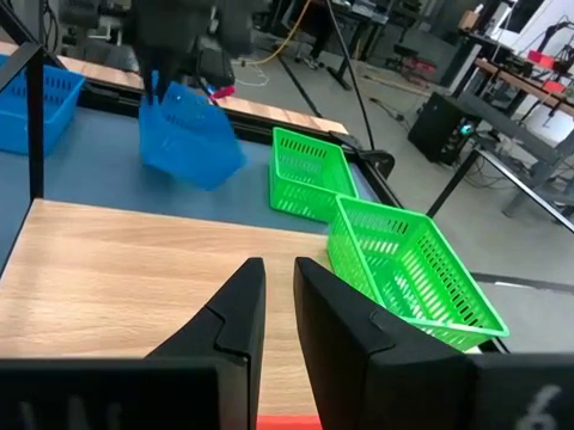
How far past the fingertips, in the pointing direction, is the green basket at (x=395, y=260) (millimetres)? A rough figure will do. Return JSON. -> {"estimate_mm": 280}
In this picture, the green basket at (x=395, y=260) is left of the gripper or right? Return JSON. -> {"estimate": "right"}
